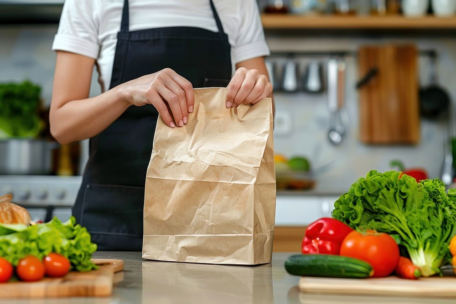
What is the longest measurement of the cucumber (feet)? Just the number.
0.4
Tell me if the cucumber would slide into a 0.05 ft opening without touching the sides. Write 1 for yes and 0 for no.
0
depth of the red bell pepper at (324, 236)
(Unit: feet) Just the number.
4.5
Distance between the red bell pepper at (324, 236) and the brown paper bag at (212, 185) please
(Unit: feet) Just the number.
0.7
